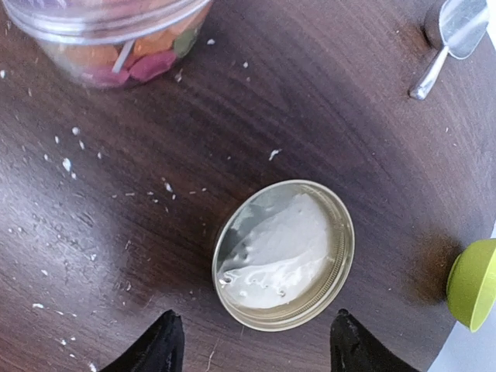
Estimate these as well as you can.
Query: If the aim is to nudge the jar located at x=132, y=49 so it ends up further from the metal scoop located at x=455, y=22, should the gripper contact the jar located at x=132, y=49 on its left or right side from the camera's perspective?
Result: right
Query: If the frame were rotated by two half-turns, where would the jar located at x=132, y=49 sit relative to the metal scoop located at x=455, y=22, left or right?
Result: left
Query: In a camera coordinate system whose z axis points into the scene, would the metal scoop located at x=455, y=22 sit at a lower z than the jar located at x=132, y=49?
Result: no
